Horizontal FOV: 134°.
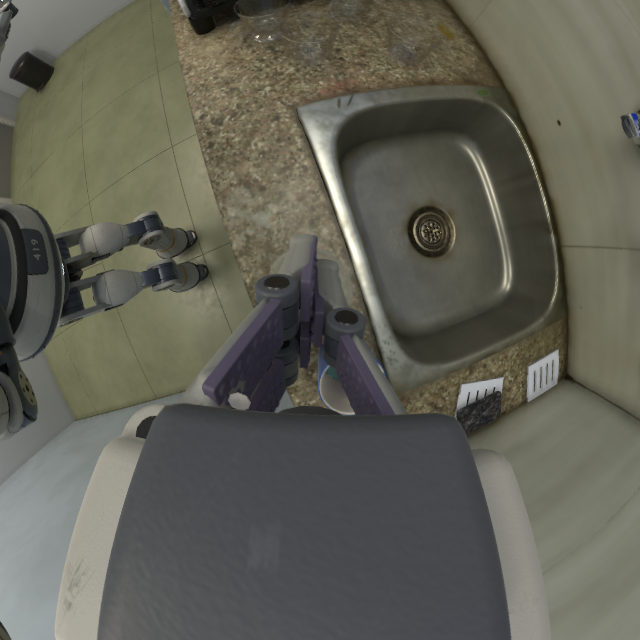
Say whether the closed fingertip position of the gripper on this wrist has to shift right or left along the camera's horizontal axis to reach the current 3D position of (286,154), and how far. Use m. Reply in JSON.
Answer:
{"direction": "left", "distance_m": 0.043}

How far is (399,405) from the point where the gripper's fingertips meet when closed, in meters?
0.077

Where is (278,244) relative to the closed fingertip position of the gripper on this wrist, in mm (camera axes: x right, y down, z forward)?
(-53, -87, 227)

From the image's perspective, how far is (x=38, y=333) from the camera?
1.035 ft

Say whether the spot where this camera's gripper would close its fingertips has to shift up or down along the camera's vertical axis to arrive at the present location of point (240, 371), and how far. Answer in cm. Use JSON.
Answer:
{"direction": "down", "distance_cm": 2.8}

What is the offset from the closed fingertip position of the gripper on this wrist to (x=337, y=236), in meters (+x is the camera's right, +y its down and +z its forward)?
(0.027, -0.098, 0.226)

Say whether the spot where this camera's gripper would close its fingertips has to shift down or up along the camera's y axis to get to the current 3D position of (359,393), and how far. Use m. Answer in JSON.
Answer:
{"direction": "down", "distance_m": 0.038}

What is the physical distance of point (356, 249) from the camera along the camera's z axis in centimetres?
36.1

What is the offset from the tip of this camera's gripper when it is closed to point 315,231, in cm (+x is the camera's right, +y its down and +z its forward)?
(-0.3, -10.4, 22.4)

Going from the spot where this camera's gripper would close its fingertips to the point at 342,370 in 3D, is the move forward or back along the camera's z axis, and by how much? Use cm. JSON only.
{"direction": "back", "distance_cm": 3.9}

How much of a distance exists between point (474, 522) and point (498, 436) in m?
0.526

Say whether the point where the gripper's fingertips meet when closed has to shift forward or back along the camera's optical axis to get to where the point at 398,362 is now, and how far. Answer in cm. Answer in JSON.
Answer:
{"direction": "forward", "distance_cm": 26.5}

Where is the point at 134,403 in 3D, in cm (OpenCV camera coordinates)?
(-109.4, 49.2, 130.1)

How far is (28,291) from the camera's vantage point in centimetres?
27.2

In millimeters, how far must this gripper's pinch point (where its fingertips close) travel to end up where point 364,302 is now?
254

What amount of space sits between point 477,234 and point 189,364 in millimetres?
1312

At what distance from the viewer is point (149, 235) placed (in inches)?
27.90

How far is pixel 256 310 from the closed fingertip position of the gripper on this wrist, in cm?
5.7

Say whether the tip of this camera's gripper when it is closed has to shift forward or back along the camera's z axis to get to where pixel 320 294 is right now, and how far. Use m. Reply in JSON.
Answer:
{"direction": "back", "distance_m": 0.021}

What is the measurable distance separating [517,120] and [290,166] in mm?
431
